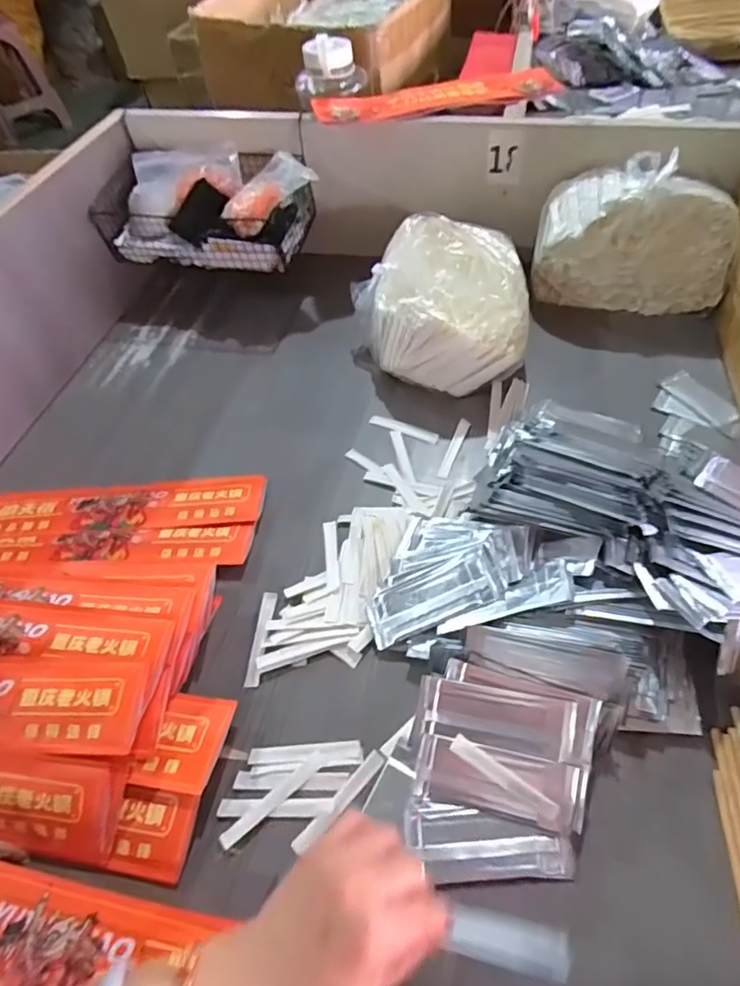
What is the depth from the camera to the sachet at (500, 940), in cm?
34.6
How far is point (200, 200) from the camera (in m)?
0.755
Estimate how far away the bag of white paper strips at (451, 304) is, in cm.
73.6
